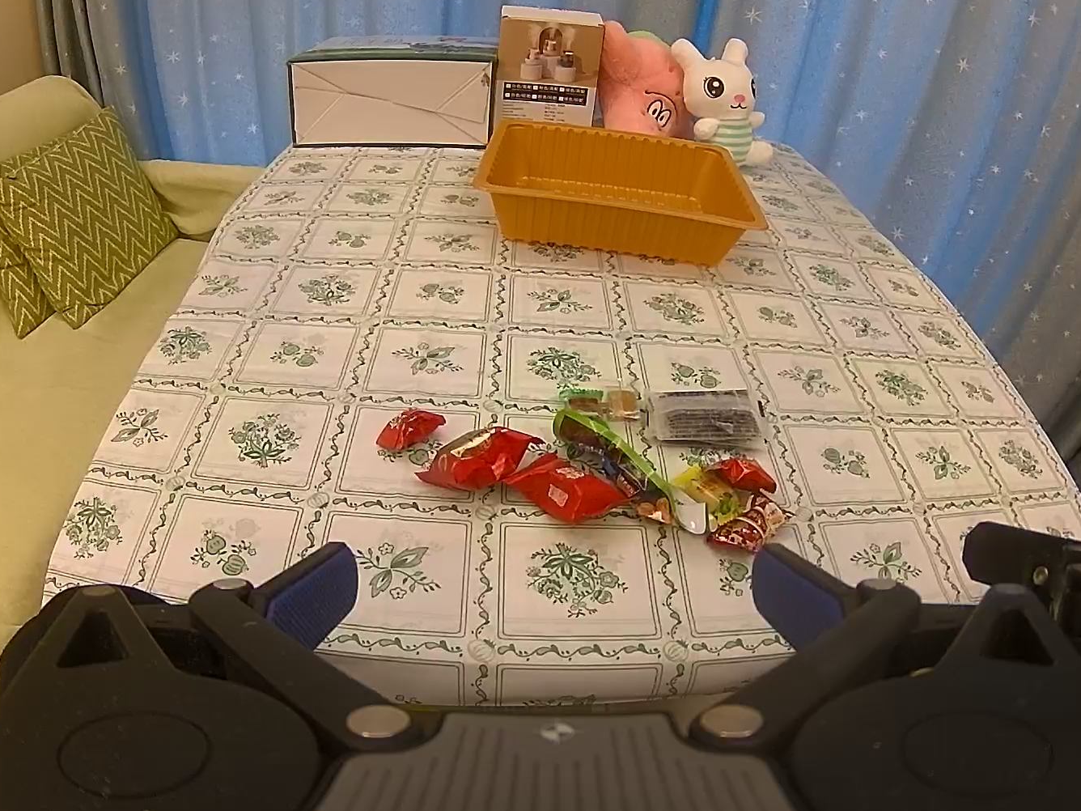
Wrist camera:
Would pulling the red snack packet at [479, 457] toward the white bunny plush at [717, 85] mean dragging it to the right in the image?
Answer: yes
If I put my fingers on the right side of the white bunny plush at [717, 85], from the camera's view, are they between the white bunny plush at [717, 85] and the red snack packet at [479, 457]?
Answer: no
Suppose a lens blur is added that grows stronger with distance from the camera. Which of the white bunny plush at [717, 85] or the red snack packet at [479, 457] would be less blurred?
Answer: the red snack packet
